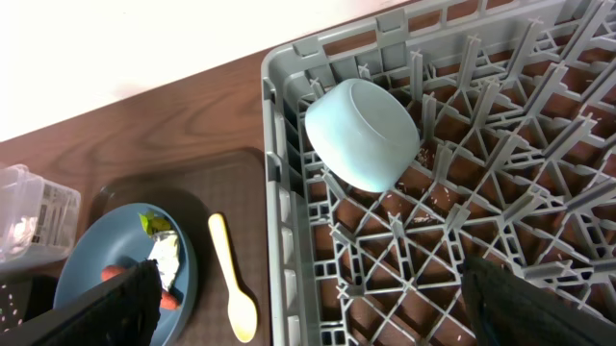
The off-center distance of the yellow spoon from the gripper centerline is 7.2cm to the left.
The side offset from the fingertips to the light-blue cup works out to 4.9cm to the right.
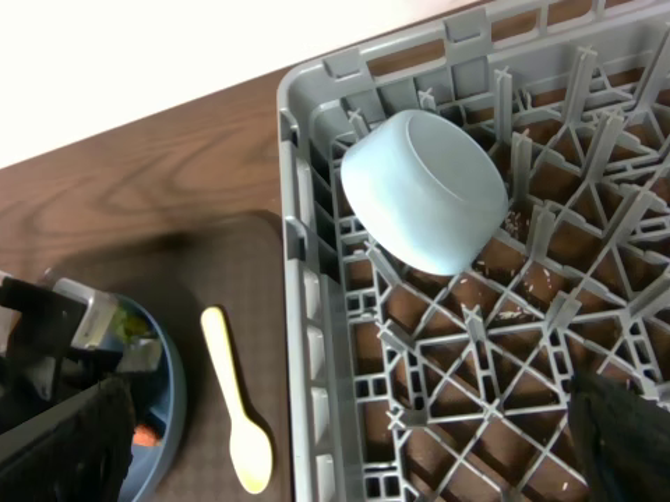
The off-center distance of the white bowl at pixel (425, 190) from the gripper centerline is 5.0cm to the right.
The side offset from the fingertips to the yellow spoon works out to 7.4cm to the left.
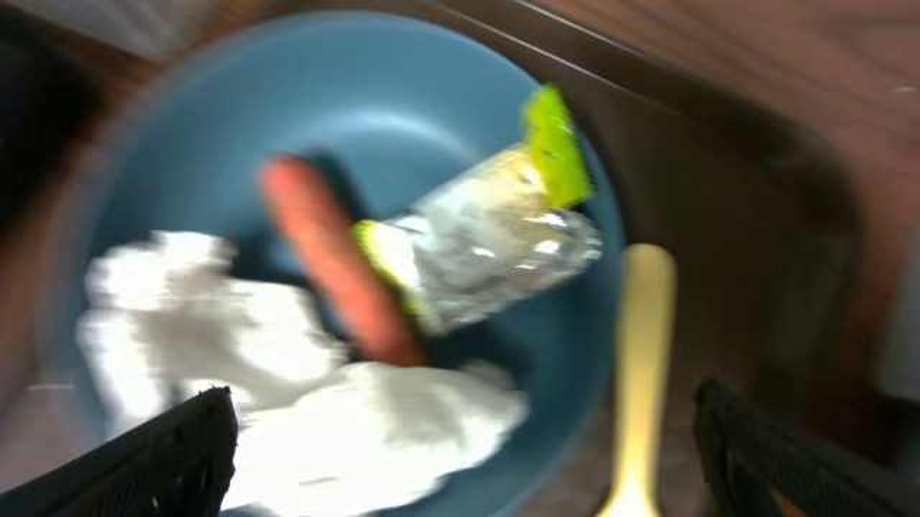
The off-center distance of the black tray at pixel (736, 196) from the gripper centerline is 13.4cm to the right.
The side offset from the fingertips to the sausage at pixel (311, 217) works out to 6.0cm to the left.
